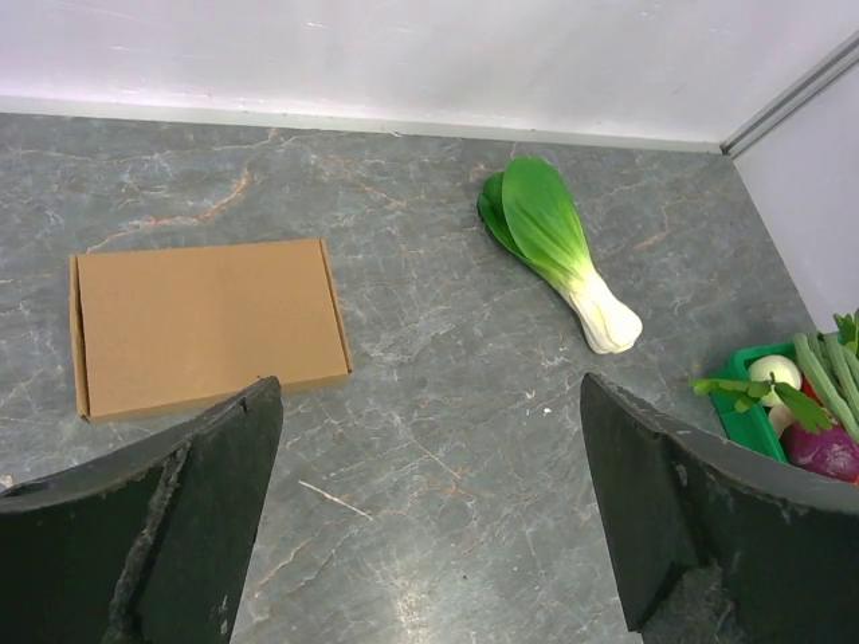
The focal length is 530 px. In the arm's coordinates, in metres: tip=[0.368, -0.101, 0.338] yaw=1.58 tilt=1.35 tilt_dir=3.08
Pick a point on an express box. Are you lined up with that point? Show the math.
Express box: pixel (201, 326)
Where the gripper would land if lowered vertically: (300, 519)
Error right in the image ≈ -0.098 m
Error up in the image ≈ 0.137 m
Image right, in the arm's axes = (cos(yaw), sin(yaw)) = (cos(1.58), sin(1.58)) = (-0.009, 1.000)
Image up, in the arm's axes = (-sin(yaw), cos(yaw)) = (-1.000, -0.009)
Move = error right × image right + error up × image up = -0.098 × (-0.009, 1.000) + 0.137 × (-1.000, -0.009) = (-0.136, -0.099) m
New position = tip + move = (0.368, -0.101) + (-0.136, -0.099) = (0.232, -0.200) m
Distance to move = √((-0.136)² + (-0.099)²) = 0.168 m
Lined up (within 0.02 m)? 0.168 ≥ 0.02, so no
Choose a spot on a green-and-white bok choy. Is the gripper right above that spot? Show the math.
Green-and-white bok choy: pixel (557, 250)
Where the gripper would land if lowered vertically: (300, 519)
Error right in the image ≈ 0.231 m
Error up in the image ≈ 0.273 m
Image right, in the arm's axes = (cos(yaw), sin(yaw)) = (cos(1.58), sin(1.58)) = (-0.009, 1.000)
Image up, in the arm's axes = (-sin(yaw), cos(yaw)) = (-1.000, -0.009)
Move = error right × image right + error up × image up = 0.231 × (-0.009, 1.000) + 0.273 × (-1.000, -0.009) = (-0.275, 0.229) m
New position = tip + move = (0.368, -0.101) + (-0.275, 0.229) = (0.093, 0.128) m
Distance to move = √((-0.275)² + 0.229²) = 0.358 m
Lined up (within 0.02 m)? 0.358 ≥ 0.02, so no
